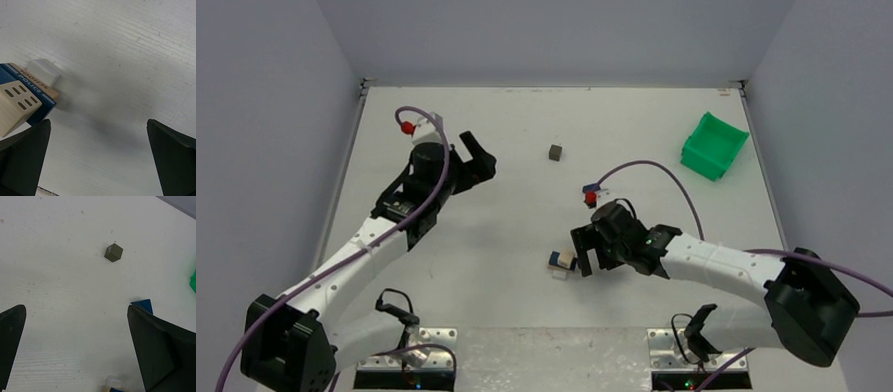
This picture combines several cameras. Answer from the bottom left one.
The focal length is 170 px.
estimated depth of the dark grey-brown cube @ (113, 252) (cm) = 39.4
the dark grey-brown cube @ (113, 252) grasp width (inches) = 1.7
